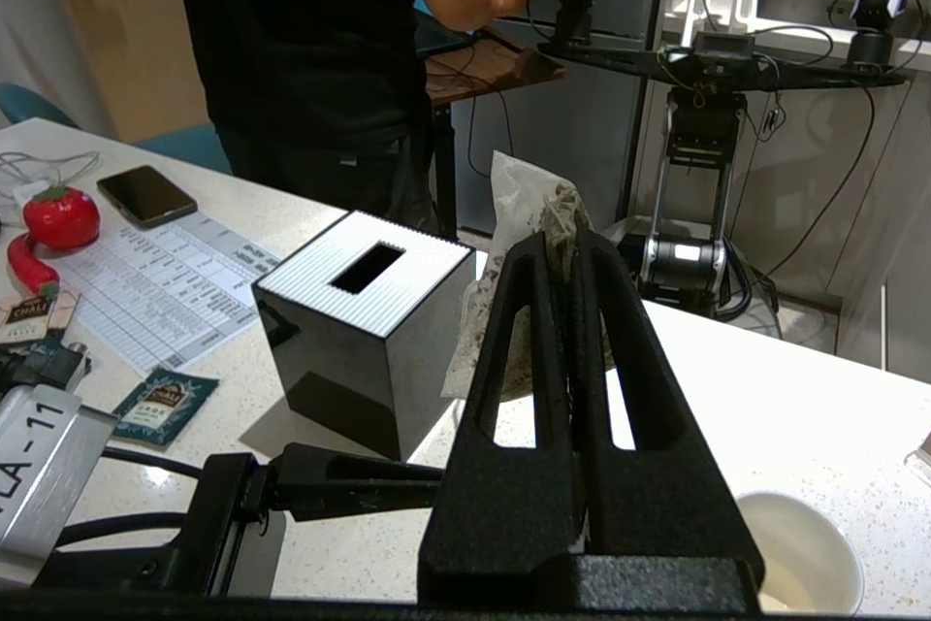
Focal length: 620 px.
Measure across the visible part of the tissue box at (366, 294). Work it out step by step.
Physical size ≈ 19.5 cm
Edges: (324, 425), (390, 222)
Apparent size = √((390 − 324)² + (425 − 222)²) = 213 px
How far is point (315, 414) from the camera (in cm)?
57.2
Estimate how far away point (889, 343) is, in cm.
117.0
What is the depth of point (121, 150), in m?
1.01
